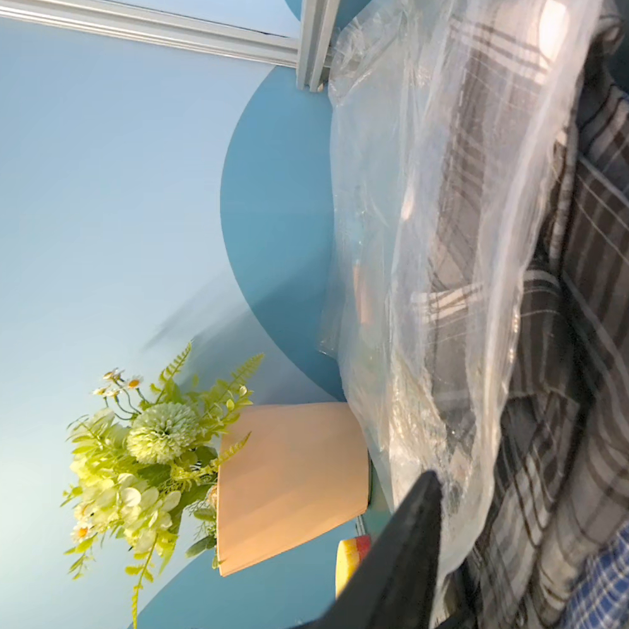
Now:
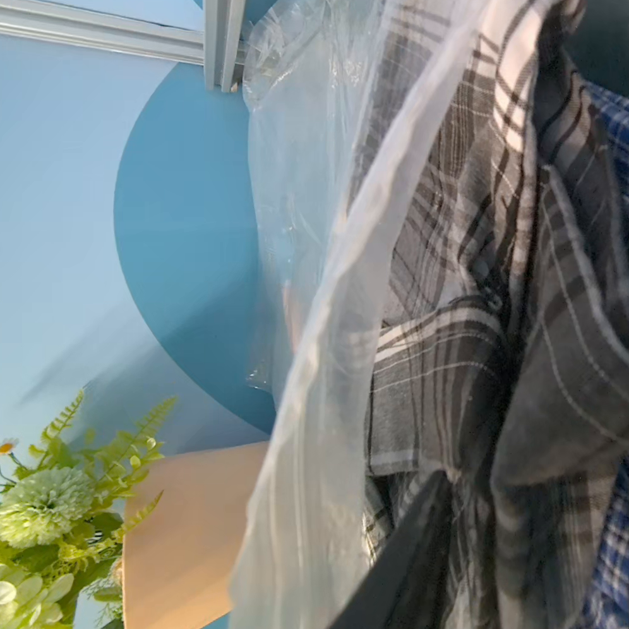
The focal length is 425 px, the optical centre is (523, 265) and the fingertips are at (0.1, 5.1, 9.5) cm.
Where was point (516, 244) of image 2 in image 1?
[556, 220]
